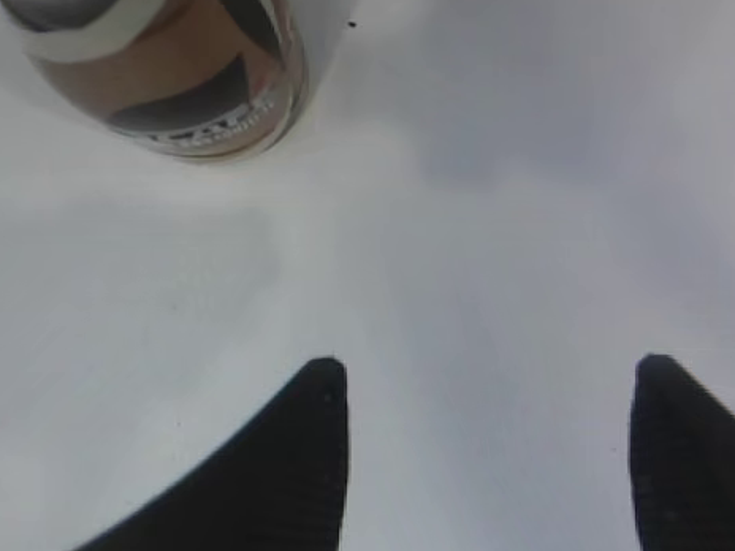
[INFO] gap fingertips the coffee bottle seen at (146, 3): 3.5 inches
